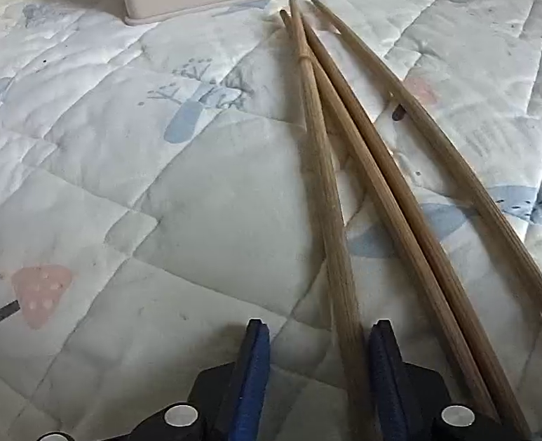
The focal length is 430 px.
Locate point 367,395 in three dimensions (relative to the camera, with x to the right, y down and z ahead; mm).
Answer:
(27, 50, 114)

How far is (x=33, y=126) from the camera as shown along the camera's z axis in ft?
0.65

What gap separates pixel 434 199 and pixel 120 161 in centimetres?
12.7

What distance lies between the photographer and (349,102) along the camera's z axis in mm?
178

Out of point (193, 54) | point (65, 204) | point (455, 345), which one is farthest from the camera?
point (193, 54)

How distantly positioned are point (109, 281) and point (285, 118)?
0.321 feet

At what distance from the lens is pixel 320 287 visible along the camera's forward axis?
0.448ft

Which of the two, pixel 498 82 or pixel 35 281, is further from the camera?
pixel 498 82

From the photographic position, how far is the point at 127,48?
23.3 cm

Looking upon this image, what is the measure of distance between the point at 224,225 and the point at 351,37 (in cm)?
12.7

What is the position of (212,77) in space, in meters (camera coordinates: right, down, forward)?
(-0.030, -0.070, 0.204)

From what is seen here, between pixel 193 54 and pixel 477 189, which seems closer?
pixel 477 189

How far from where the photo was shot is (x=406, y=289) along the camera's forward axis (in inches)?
5.16

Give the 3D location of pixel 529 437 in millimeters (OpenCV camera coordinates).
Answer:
(74, 64, 98)

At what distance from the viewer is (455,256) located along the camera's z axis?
13.6 centimetres

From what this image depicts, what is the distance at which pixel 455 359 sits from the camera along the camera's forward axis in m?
0.11

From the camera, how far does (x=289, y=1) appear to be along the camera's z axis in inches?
9.35

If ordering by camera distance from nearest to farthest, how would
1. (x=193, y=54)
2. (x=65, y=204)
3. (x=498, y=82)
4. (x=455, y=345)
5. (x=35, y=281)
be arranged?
1. (x=455, y=345)
2. (x=35, y=281)
3. (x=65, y=204)
4. (x=498, y=82)
5. (x=193, y=54)

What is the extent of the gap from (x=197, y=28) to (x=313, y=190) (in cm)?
14.1

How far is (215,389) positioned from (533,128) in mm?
173

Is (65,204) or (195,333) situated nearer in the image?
(195,333)

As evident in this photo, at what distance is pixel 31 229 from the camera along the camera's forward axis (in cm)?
15.9

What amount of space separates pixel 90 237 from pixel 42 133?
3.14 inches
